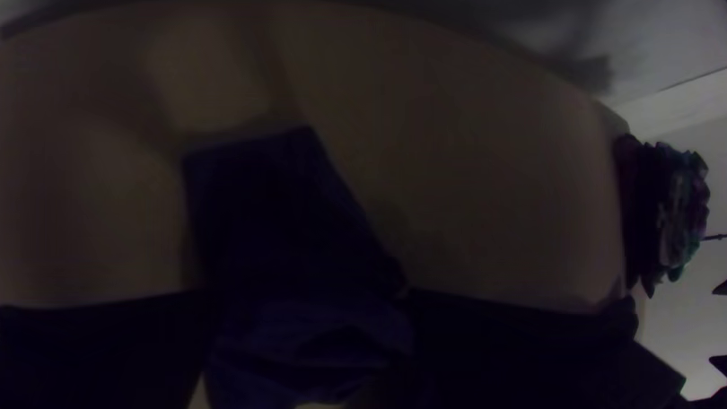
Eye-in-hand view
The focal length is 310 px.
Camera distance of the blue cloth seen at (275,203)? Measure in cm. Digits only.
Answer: 15
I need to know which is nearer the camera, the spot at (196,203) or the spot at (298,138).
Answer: spot at (196,203)
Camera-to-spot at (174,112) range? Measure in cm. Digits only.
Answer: 15
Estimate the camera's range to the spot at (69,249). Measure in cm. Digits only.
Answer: 11
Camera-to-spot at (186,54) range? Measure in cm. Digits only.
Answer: 15
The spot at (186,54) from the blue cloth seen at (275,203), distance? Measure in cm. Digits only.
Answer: 12
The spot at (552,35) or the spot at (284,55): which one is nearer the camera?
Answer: spot at (284,55)
